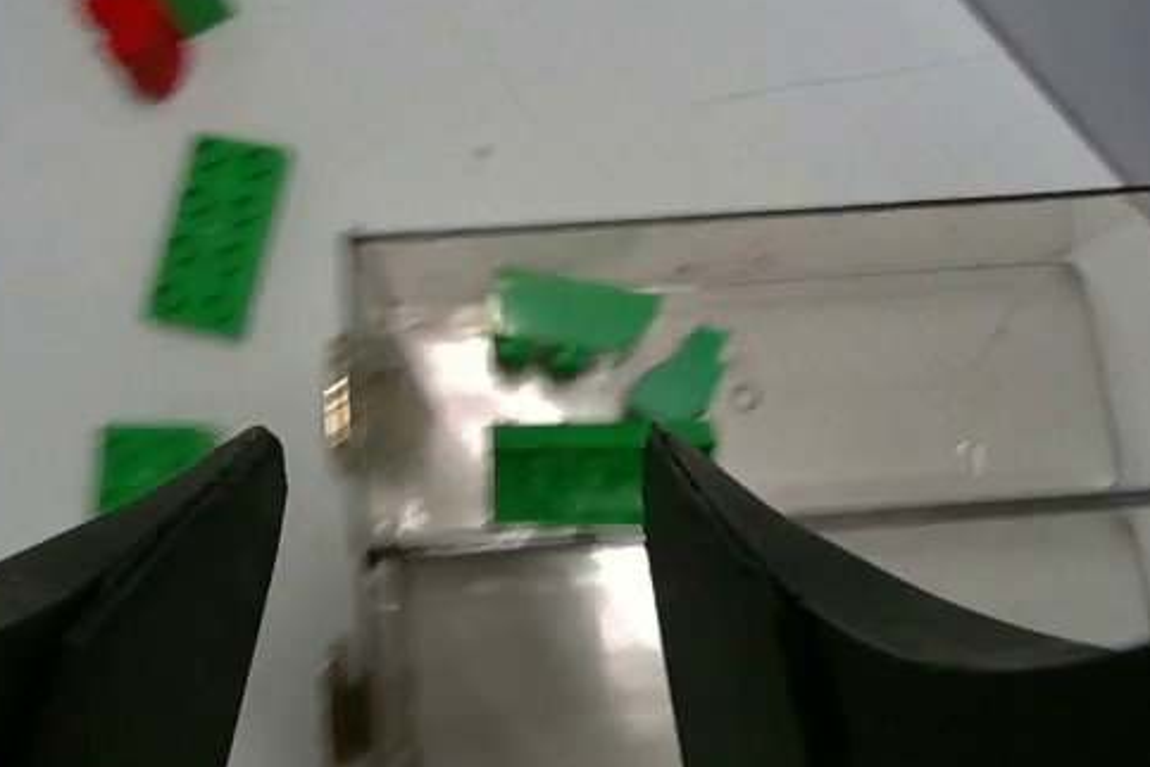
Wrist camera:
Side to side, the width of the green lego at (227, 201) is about 30 mm.
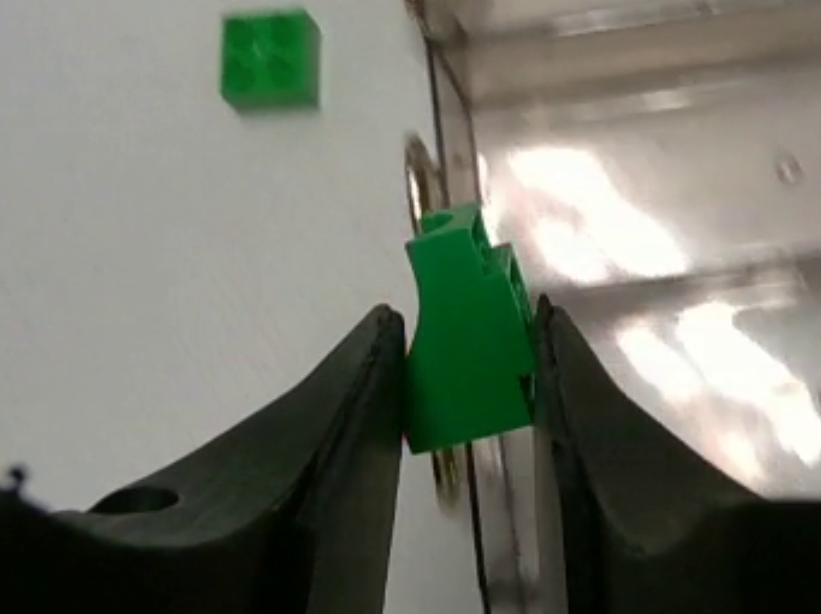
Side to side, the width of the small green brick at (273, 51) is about 34 mm.
